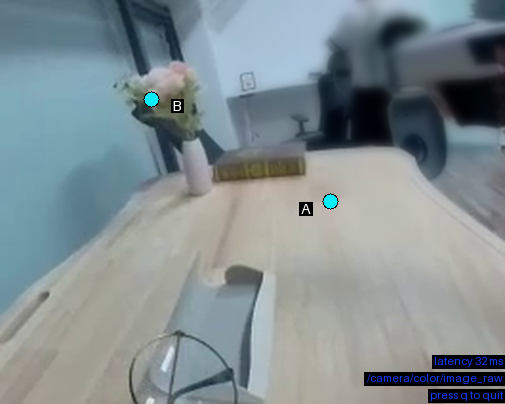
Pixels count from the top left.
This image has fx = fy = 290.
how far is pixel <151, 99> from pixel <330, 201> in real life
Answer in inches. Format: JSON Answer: {"result_in": 16.4}
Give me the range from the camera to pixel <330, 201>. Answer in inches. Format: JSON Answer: {"result_in": 21.6}
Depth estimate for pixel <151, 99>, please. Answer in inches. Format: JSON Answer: {"result_in": 23.9}
